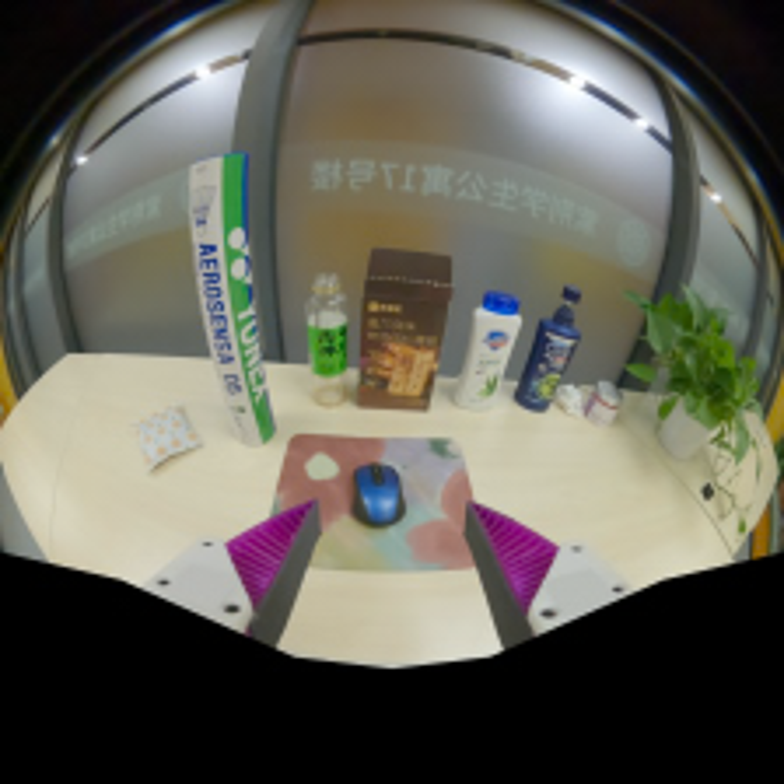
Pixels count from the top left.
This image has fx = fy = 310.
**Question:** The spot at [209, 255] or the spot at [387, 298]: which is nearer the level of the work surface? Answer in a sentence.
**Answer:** The spot at [387, 298] is lower.

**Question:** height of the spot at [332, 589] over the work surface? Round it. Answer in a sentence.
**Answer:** It's 0 cm up.

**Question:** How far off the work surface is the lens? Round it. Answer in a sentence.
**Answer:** It's 34 cm up.

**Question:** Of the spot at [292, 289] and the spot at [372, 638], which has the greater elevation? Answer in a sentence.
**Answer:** The spot at [292, 289] is higher.

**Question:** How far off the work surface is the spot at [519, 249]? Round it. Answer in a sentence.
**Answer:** It's 26 cm up.

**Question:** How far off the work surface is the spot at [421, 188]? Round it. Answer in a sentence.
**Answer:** It's 35 cm up.

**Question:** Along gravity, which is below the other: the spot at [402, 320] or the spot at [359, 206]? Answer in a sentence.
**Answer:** The spot at [402, 320] is lower.

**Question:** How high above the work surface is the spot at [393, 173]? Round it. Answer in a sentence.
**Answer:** It's 37 cm up.

